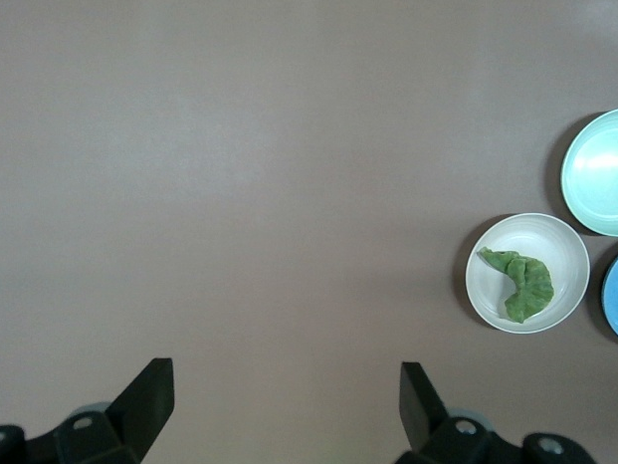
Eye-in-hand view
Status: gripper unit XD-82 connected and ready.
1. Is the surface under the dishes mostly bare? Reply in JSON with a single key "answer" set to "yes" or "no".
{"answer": "yes"}
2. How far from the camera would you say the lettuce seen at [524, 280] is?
0.620 meters
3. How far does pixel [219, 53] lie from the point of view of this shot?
0.601 meters
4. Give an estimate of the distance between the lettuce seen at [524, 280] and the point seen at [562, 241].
0.087 meters
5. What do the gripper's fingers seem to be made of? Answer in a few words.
Black plastic or metal
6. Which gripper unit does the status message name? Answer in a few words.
XD-82
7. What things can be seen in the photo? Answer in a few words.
Three round dishes, a green leaf, black gripper fingers
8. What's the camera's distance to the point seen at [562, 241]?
0.615 meters
